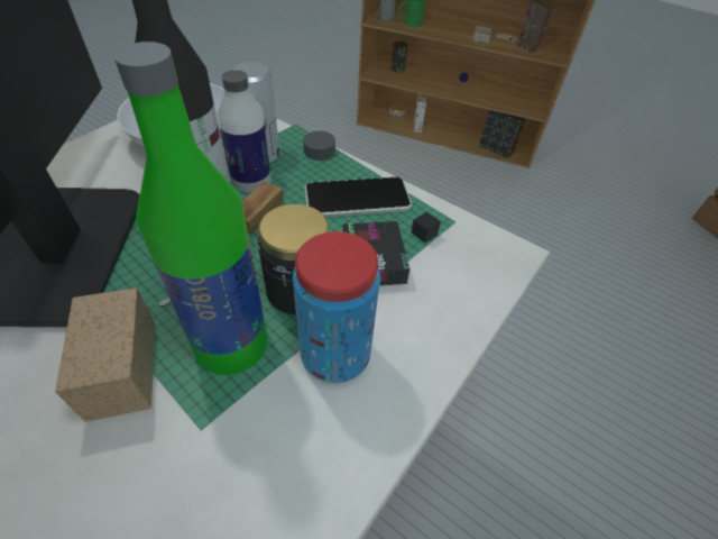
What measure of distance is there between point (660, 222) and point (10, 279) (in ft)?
7.192

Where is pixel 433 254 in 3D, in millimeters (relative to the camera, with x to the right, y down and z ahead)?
(95, -19, 584)

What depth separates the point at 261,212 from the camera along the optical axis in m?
0.591

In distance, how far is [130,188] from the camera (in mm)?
642

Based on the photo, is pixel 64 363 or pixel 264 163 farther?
pixel 264 163

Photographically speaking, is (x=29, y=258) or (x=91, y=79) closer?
(x=29, y=258)

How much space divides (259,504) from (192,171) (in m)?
0.276

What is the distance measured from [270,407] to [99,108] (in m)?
2.429

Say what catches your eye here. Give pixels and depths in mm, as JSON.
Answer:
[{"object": "block", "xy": [425, 227], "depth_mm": 577}, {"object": "box", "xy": [108, 355], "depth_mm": 399}, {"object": "jar", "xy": [336, 304], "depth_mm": 361}, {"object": "phone", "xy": [358, 197], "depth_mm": 635}]

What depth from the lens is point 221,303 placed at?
0.376 m

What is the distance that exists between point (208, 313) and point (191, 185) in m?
0.120

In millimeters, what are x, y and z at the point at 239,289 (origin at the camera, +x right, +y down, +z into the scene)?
(-99, 16, 380)

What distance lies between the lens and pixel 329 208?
0.617 metres

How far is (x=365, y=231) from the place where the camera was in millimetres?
563

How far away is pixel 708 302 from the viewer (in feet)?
5.452

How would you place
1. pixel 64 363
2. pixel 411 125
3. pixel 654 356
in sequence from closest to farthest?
pixel 64 363 → pixel 654 356 → pixel 411 125

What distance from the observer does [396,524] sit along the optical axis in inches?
45.05

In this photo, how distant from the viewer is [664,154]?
7.463 feet
